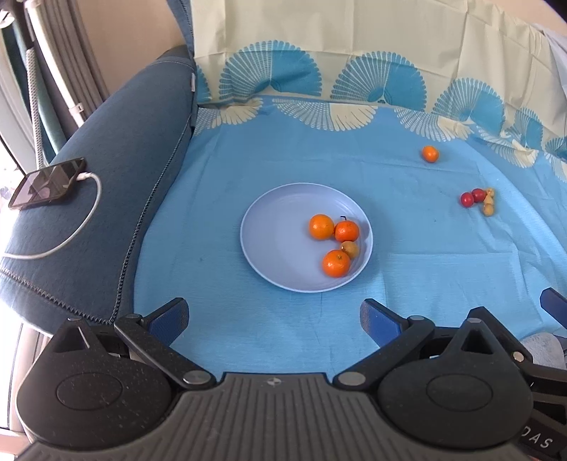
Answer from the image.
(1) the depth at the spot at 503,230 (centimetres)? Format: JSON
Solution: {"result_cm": 38.8}
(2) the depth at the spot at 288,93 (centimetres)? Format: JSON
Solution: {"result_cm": 59.9}
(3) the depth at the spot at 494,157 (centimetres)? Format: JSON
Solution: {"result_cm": 50.8}
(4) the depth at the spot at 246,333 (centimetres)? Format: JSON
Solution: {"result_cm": 32.3}
